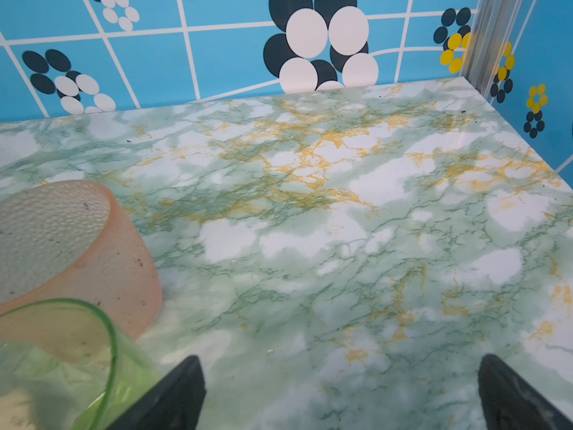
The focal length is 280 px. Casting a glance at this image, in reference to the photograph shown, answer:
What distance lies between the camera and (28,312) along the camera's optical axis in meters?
0.146

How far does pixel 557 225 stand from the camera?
19.4 cm

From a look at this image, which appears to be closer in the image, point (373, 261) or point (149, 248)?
point (373, 261)

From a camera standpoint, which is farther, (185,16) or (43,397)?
(185,16)

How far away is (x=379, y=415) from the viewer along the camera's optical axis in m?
0.148

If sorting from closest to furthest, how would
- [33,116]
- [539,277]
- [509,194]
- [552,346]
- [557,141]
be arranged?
[552,346]
[539,277]
[509,194]
[557,141]
[33,116]

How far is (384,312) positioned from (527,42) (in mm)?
376

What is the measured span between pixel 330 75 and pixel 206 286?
0.332 metres

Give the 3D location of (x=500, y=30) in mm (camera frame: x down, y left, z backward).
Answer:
(-239, -293, -337)

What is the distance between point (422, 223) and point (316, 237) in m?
0.088

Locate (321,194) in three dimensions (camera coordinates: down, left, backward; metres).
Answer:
(-0.018, -0.035, -0.259)

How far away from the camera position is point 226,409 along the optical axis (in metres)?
0.167

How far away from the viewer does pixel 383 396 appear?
6.02 inches

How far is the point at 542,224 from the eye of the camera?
7.77 inches

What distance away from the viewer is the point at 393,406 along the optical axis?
0.149m

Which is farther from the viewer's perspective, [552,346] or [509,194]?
[509,194]

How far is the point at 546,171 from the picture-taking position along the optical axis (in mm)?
230

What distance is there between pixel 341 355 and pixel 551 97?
363 mm

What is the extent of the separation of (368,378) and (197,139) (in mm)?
288

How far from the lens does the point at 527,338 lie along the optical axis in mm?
153

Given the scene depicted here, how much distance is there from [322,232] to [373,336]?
0.280ft

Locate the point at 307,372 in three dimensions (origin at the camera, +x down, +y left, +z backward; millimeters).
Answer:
(86, -14, -169)

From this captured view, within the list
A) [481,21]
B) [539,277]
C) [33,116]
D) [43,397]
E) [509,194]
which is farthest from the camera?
[33,116]
